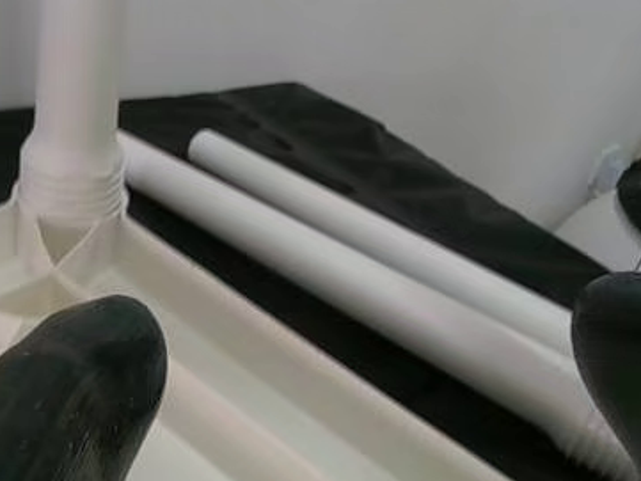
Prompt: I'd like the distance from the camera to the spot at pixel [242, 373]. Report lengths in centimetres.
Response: The spot at pixel [242, 373] sits about 31.7 centimetres away.

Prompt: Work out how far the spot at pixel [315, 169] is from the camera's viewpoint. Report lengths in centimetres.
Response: Its depth is about 53.1 centimetres.

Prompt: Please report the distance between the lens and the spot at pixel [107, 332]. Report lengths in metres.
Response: Roughly 0.086 metres from the viewpoint.

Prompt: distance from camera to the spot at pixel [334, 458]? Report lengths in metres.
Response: 0.295 metres, roughly.

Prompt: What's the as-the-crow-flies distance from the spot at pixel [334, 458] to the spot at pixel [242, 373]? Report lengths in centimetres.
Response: Approximately 5.4 centimetres.

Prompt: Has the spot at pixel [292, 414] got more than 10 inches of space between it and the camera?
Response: Yes

